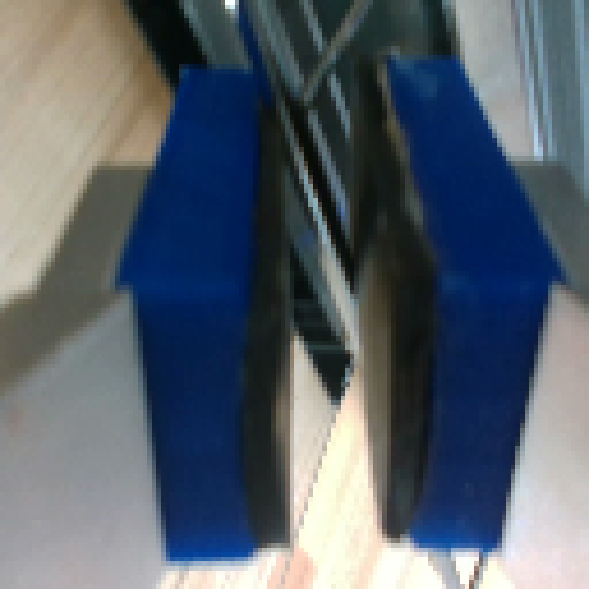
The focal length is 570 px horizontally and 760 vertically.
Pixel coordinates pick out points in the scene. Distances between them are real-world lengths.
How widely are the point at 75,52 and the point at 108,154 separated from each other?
0.021 meters

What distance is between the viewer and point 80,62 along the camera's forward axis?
0.150 metres

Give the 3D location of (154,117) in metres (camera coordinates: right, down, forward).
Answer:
(-0.042, -0.039, 0.168)

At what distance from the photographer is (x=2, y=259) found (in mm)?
142

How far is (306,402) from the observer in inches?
9.16

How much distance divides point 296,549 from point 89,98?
6.23 inches

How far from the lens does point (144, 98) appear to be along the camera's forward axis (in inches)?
6.51

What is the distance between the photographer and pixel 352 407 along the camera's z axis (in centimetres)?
25.8

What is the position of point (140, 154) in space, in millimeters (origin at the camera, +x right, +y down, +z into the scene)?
(-45, -30, 166)

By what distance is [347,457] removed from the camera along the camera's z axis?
10.25 inches

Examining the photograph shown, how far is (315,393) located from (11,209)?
0.432ft

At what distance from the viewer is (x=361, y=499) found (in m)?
0.272

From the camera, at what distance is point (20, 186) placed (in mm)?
143

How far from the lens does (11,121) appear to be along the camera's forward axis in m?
0.140

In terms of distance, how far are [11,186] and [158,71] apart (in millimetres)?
48

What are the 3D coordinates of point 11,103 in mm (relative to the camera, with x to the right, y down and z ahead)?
(-69, -34, 139)
